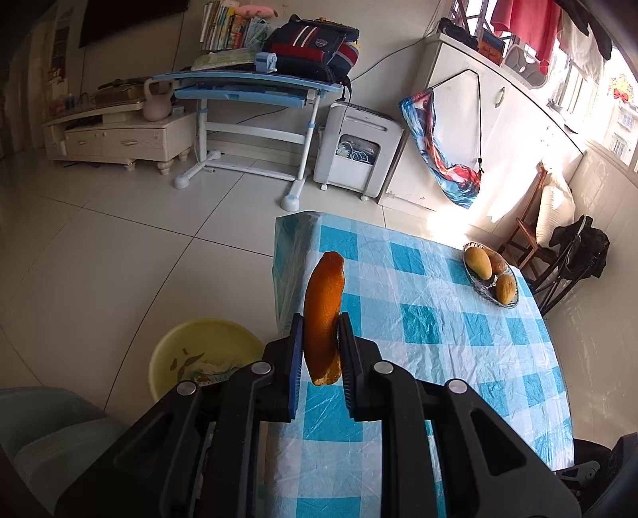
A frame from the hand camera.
Is the spot at pixel (230, 354) more than 30 cm from where the picture was taken?
yes
Find the depth of the spot at pixel (462, 267).
38.7 cm
I'd like the distance from the camera to the spot at pixel (450, 250).
41.0 cm
Does the spot at pixel (214, 314) appear deeper in the image than the spot at pixel (368, 133)?
no
Distance of the spot at pixel (193, 362) from the lens?
46.2 cm
What is the distance between the camera and the spot at pixel (378, 57)?
92.4 cm
